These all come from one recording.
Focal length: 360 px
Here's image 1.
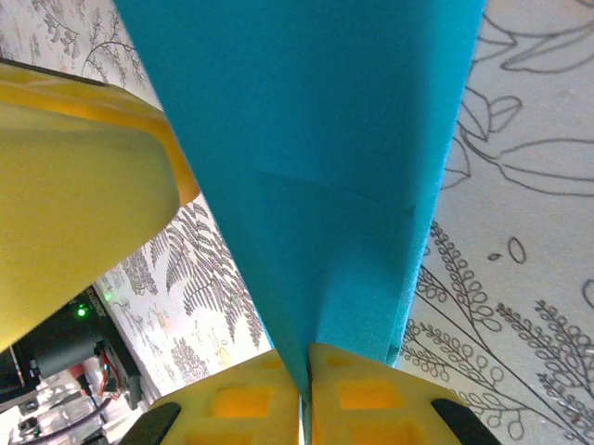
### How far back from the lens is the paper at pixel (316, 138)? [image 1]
Around 7.7 centimeters

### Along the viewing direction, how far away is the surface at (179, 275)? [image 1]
Around 18.3 centimeters

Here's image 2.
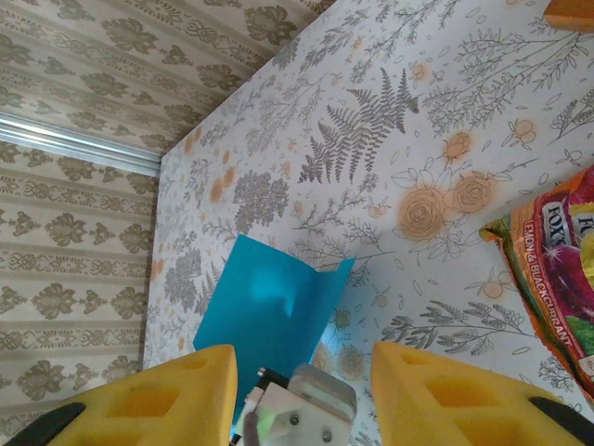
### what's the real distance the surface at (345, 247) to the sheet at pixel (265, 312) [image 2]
Around 9.5 centimeters

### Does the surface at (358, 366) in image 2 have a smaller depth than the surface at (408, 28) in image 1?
No

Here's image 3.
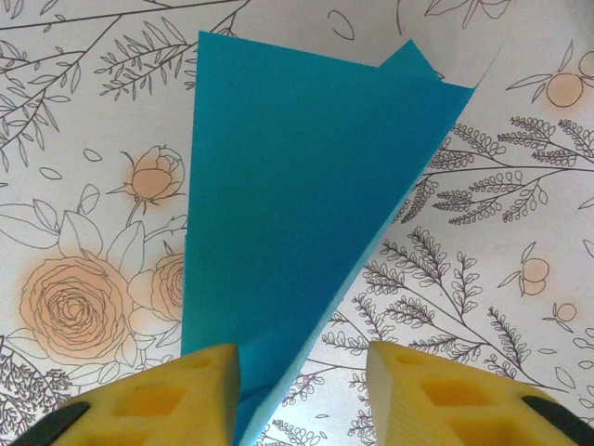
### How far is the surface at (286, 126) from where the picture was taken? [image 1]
Around 7.6 centimeters

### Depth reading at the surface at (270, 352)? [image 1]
Around 8.3 centimeters

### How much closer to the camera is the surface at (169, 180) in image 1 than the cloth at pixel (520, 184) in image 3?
5.9 centimeters

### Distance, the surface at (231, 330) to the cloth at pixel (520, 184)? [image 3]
Around 10.9 centimeters

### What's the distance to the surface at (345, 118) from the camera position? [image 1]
Around 7.3 centimeters

